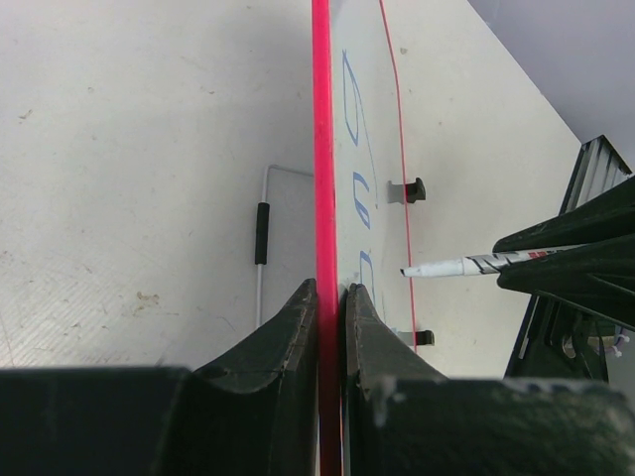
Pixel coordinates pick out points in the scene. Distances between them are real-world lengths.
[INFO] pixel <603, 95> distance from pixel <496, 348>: 466 mm
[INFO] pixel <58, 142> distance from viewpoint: 318 mm
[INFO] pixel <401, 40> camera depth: 513 mm
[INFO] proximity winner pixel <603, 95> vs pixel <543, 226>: pixel <543, 226>
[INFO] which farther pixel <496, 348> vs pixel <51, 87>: pixel <496, 348>
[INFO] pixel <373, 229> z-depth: 204 mm
